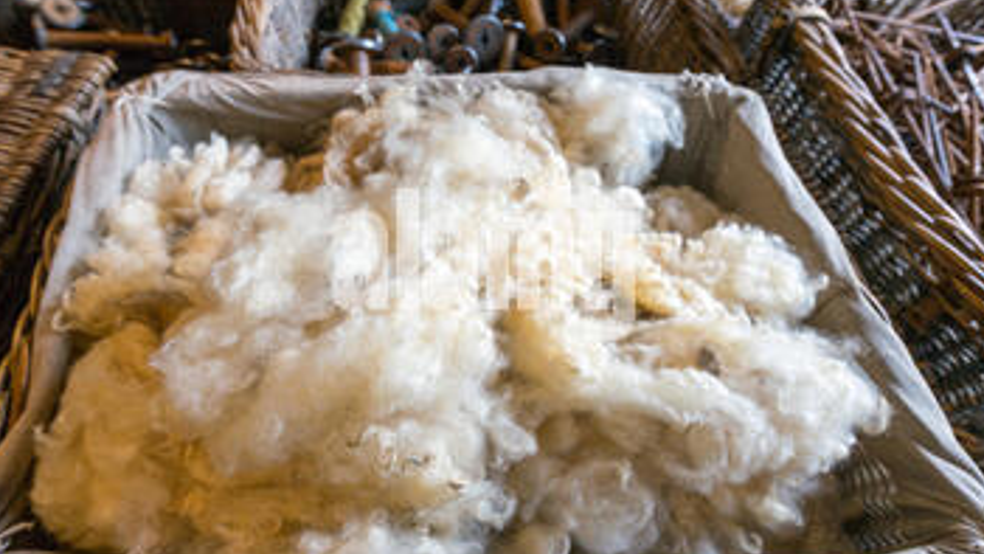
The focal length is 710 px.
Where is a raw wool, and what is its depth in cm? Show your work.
Pixel: (437, 358)
Endpoints: (66, 392), (850, 350)
Apparent size = √((850 − 66)² + (392 − 350)²) = 785 px
Actual size ≈ 48.0 cm
Depth = focal length × actual size ÷ apparent size = 710 × 48.0 ÷ 785 = 43.4 cm
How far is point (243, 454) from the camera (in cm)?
40.5
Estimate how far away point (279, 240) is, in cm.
45.7
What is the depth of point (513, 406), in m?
0.432
